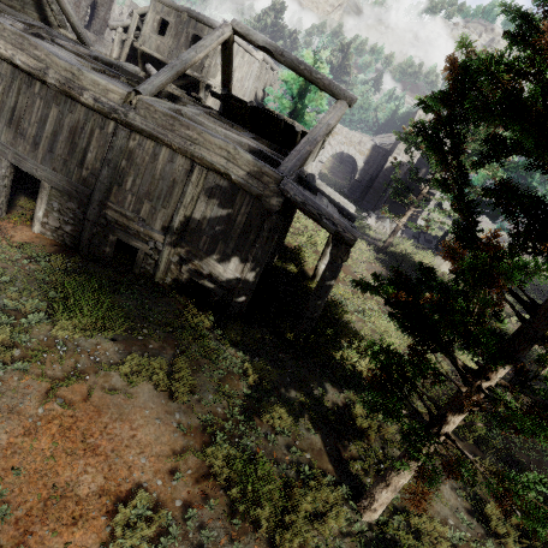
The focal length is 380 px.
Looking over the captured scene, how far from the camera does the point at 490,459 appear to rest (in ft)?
32.3

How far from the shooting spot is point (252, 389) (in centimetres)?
839

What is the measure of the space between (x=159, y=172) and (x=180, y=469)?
7422 millimetres

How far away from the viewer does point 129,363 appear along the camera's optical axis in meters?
7.34

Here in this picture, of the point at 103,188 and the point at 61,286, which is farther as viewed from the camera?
the point at 103,188

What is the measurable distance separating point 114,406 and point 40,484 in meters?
1.61

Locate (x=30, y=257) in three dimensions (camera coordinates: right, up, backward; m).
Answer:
(-6.78, 0.46, -10.27)

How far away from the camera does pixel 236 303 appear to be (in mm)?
10905

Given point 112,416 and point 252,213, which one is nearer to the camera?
point 112,416

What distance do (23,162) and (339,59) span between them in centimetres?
6109

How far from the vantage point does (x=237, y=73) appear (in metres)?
25.5

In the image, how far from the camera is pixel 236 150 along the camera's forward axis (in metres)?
9.91

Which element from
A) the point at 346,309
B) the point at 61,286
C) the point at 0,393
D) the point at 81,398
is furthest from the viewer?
the point at 346,309

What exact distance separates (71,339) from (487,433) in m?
10.8

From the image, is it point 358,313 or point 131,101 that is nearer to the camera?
point 131,101

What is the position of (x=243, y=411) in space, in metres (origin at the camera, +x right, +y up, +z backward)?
(-0.65, -2.83, -7.84)

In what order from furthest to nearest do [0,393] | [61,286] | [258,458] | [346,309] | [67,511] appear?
[346,309], [61,286], [258,458], [0,393], [67,511]

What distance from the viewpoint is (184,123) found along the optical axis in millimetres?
9891

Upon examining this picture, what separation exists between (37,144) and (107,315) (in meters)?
6.09

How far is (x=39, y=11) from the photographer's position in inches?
654

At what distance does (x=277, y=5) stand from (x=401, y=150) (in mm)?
54512

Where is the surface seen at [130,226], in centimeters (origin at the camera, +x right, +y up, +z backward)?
(-417, 137, -1086)

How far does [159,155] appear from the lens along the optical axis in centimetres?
1022
